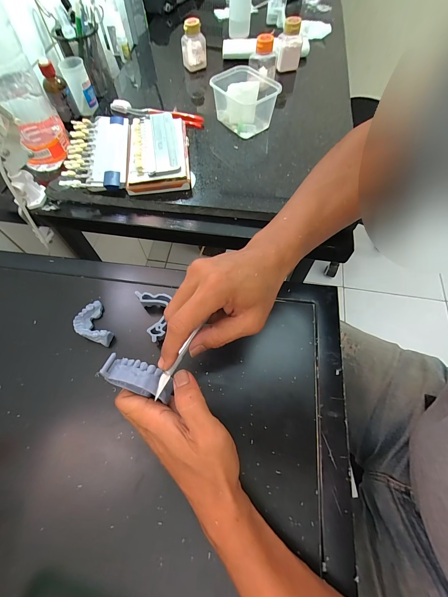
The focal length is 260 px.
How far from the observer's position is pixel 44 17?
48.6cm

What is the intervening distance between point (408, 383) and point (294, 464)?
0.903 ft

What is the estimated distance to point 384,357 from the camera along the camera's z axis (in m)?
0.49

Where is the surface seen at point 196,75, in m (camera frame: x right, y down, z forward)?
(-0.062, -0.481, 0.559)

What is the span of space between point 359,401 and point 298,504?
237 millimetres

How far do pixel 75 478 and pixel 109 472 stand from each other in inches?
1.55

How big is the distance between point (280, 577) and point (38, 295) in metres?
0.44

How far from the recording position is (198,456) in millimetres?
217

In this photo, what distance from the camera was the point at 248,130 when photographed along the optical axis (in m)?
0.45

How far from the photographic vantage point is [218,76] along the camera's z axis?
16.82 inches

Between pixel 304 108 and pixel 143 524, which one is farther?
pixel 304 108

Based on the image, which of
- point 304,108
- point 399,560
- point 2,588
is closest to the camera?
point 2,588

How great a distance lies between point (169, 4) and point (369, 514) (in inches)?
46.11

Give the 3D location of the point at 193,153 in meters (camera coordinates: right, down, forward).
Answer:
(-0.053, -0.241, 0.432)

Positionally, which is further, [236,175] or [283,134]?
[283,134]

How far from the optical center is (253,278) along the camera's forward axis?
24.2 cm

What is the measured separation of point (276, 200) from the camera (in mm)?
388

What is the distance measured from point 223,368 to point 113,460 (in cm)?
16.7

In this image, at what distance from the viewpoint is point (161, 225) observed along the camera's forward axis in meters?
0.42

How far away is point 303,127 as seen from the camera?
1.511 feet

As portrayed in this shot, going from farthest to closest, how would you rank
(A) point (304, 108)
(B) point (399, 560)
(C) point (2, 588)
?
1. (A) point (304, 108)
2. (B) point (399, 560)
3. (C) point (2, 588)

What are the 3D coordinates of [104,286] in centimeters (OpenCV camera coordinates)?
(-19.0, -1.9, 39.7)

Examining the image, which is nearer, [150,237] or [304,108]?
[150,237]
